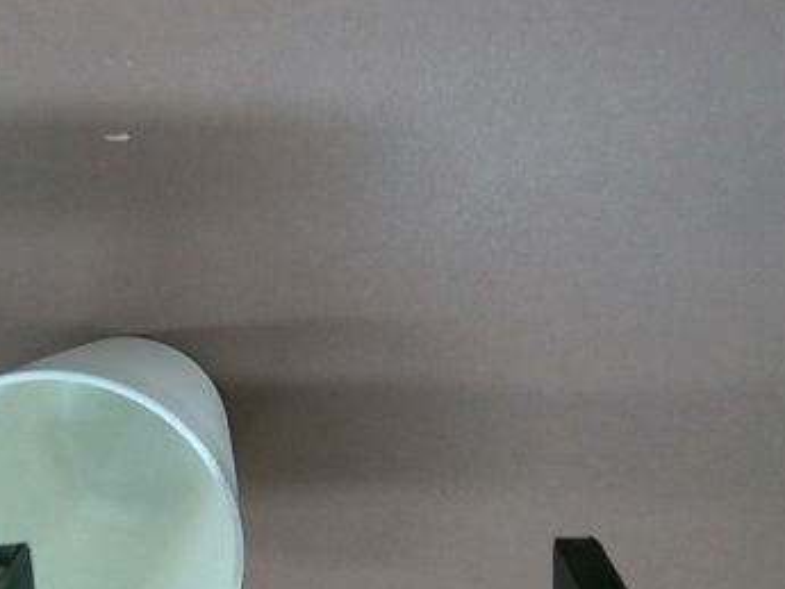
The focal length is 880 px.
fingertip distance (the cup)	0.107 m
